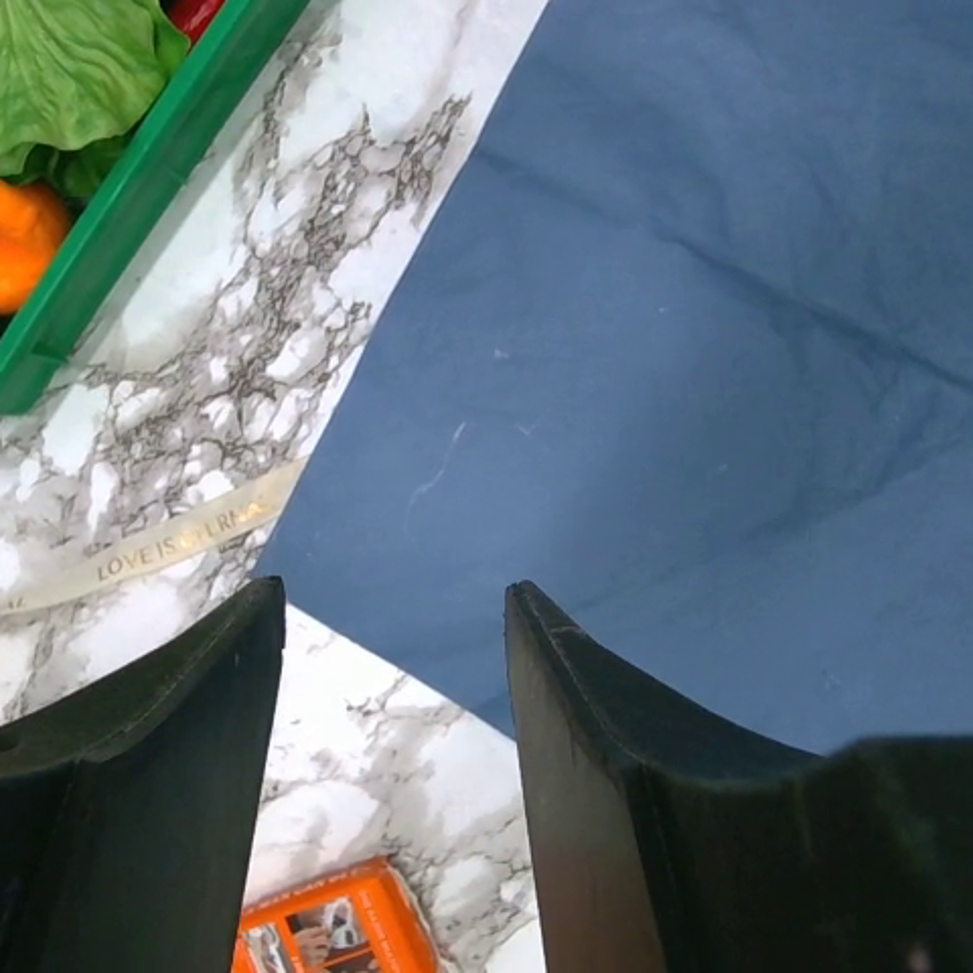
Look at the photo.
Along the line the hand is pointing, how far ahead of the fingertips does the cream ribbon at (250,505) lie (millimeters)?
205
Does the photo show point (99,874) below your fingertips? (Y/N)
Y
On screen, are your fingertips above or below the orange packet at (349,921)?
above
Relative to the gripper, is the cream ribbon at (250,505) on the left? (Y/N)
Y
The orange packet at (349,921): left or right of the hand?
left
